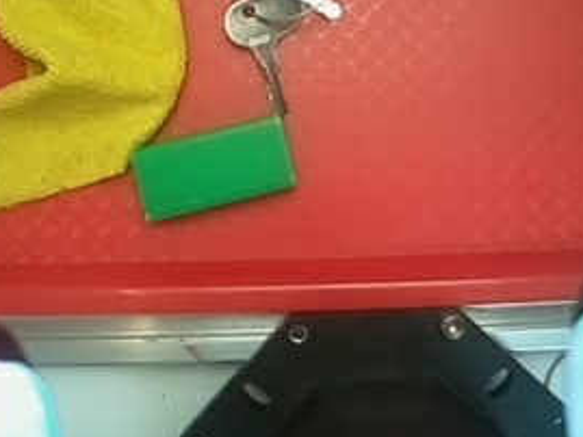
Q: Compute the depth of the spot at (x=562, y=247) in camera coordinates. (Unit: inches)
A: 11.7 inches
Q: How much is the distance from the spot at (x=293, y=42) to the spot at (x=3, y=284) in inches?
A: 6.0 inches
Q: Distance of the spot at (x=378, y=161) from the lens in inches?
A: 11.6 inches
Q: Give the depth of the spot at (x=265, y=228) relative to the camera. (Unit: inches)
A: 11.7 inches
Q: Could you estimate how far the spot at (x=224, y=321) is from the camera in inches?
A: 12.0 inches
Q: The spot at (x=111, y=262) to the spot at (x=562, y=247), how far in inches?
A: 7.3 inches
